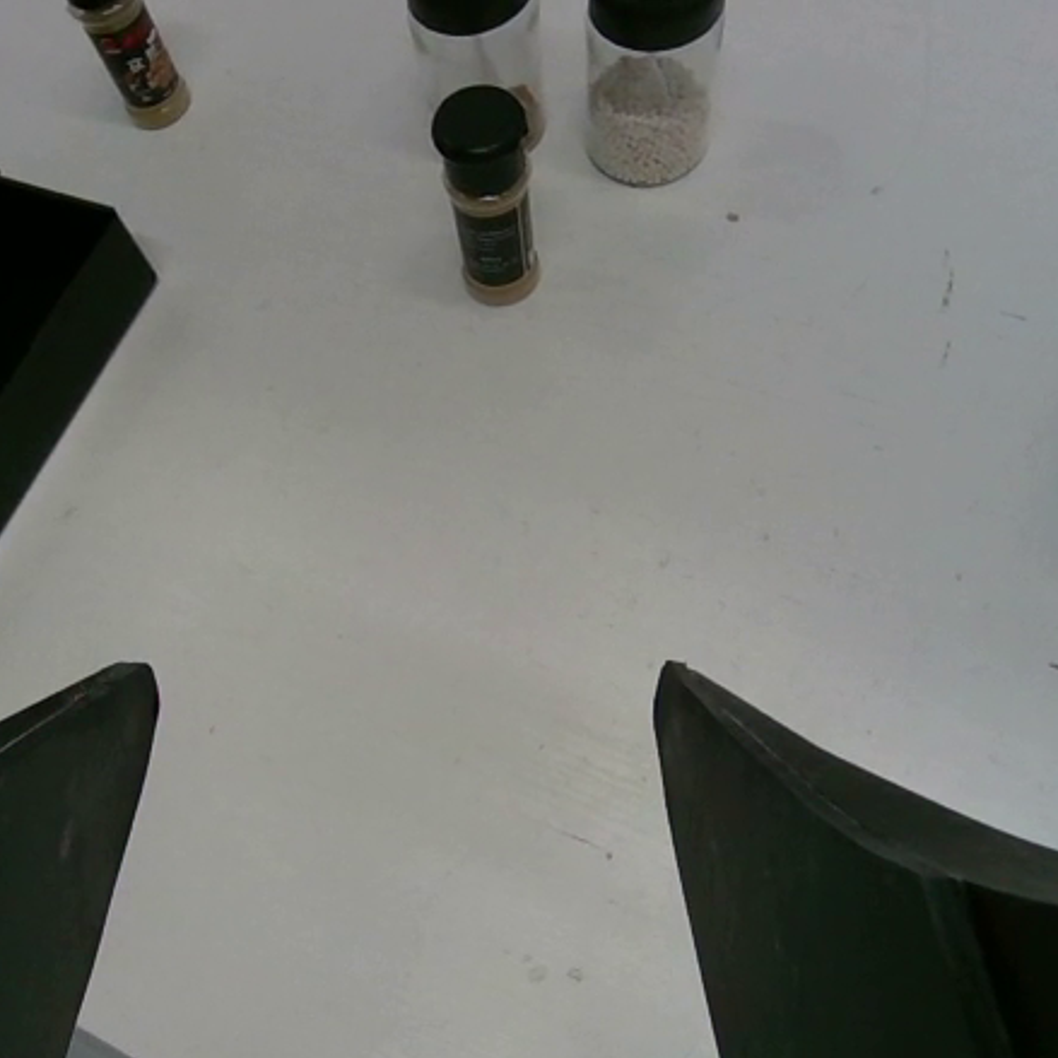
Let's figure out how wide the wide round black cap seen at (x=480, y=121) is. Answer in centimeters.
About 3.8 centimeters.
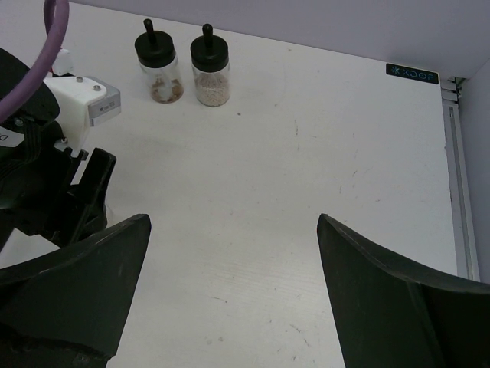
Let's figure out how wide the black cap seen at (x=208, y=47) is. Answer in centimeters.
About 6.1 centimeters.
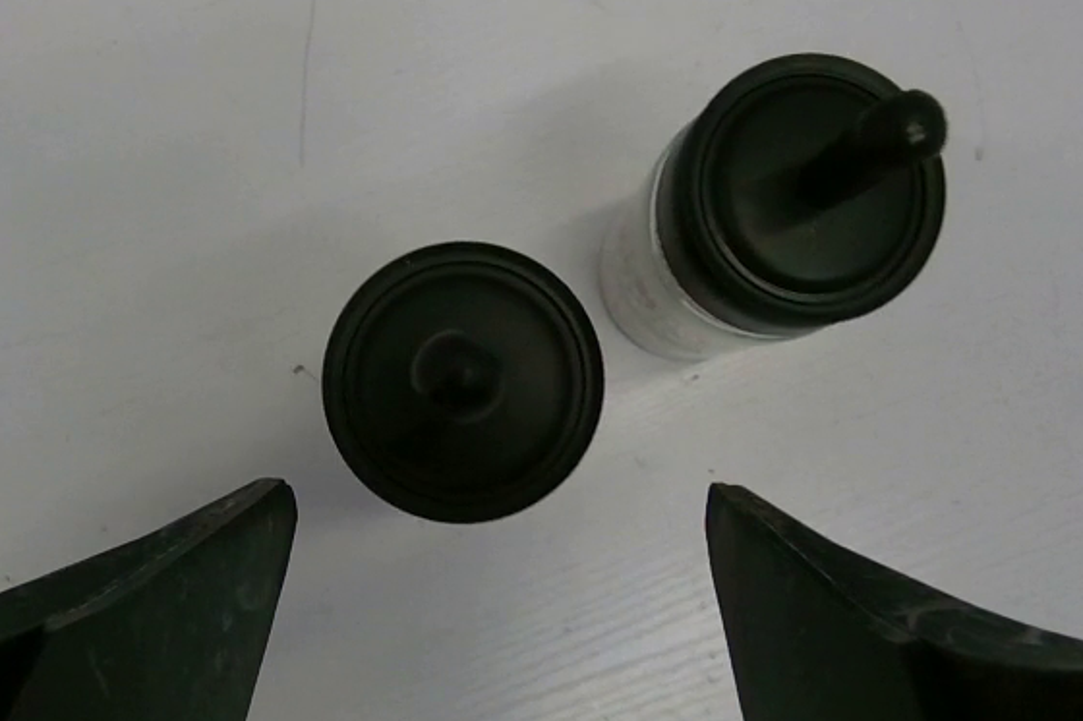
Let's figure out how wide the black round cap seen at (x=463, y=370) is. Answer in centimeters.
About 6.1 centimeters.
